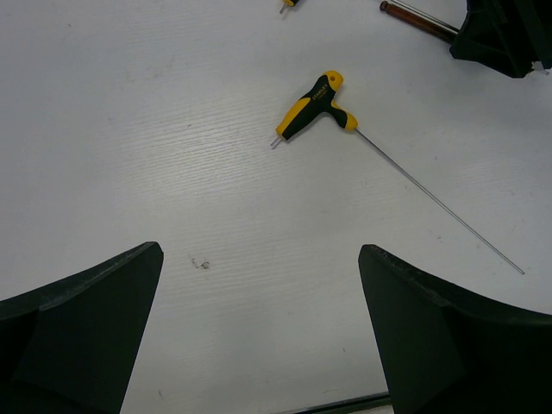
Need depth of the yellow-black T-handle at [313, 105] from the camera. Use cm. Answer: 30 cm
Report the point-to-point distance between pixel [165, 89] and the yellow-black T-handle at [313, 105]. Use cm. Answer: 14 cm
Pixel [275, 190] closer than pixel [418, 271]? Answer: no
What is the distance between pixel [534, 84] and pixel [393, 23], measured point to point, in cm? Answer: 14 cm
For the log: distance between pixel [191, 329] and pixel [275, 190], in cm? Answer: 14 cm
